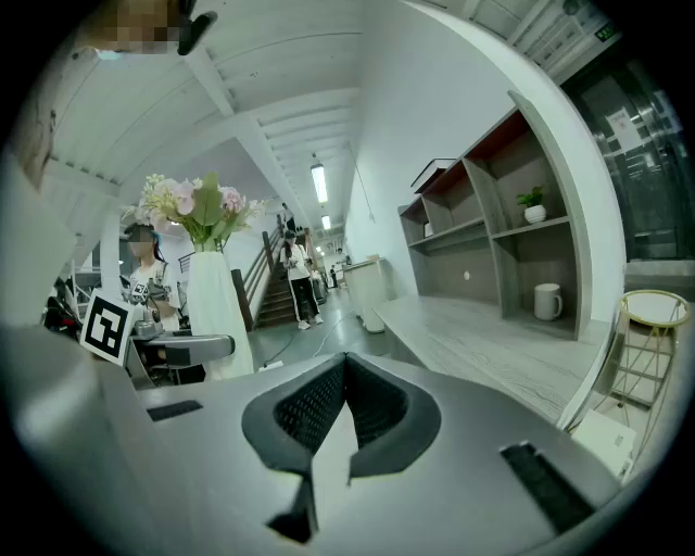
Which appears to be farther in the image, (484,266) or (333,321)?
(333,321)

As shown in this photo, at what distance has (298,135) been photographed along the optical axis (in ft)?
5.373

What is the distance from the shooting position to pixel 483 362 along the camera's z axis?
290 millimetres

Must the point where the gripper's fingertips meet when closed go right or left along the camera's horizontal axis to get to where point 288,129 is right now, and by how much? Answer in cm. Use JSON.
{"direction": "left", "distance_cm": 70.0}

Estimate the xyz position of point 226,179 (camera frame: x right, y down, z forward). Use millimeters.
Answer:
(-2527, -2024, 2677)

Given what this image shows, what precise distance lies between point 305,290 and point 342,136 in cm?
226.5

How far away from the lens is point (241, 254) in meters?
3.283

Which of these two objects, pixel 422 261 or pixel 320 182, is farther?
pixel 320 182

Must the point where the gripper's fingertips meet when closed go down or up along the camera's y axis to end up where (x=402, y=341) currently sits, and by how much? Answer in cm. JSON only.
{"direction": "down", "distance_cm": 17.2}

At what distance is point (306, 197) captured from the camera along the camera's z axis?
10.613ft

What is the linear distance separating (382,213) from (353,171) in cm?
110.2

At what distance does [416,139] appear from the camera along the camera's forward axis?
0.763 meters

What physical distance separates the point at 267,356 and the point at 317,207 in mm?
3414

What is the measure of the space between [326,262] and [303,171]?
2212 millimetres

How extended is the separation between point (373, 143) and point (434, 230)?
1253 mm

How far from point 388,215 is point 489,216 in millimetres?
1192

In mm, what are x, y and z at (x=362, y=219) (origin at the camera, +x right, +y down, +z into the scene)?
(238, -910, 2551)

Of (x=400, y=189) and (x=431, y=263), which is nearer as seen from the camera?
(x=431, y=263)

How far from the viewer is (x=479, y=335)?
0.397 m

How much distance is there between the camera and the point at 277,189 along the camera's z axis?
7.881 feet

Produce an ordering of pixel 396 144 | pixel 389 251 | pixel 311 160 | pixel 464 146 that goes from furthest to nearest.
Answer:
pixel 311 160 > pixel 389 251 > pixel 396 144 > pixel 464 146

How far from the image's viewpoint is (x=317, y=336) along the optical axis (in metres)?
1.956

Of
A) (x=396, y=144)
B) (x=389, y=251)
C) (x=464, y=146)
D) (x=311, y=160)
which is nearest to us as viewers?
(x=464, y=146)

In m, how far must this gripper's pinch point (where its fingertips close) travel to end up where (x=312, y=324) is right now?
2.506

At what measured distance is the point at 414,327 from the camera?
60.3 centimetres

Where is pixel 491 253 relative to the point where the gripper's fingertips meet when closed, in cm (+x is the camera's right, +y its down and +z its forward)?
(58.4, -14.5, 42.5)

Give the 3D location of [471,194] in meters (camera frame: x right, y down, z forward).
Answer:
(0.512, -0.336, 0.539)
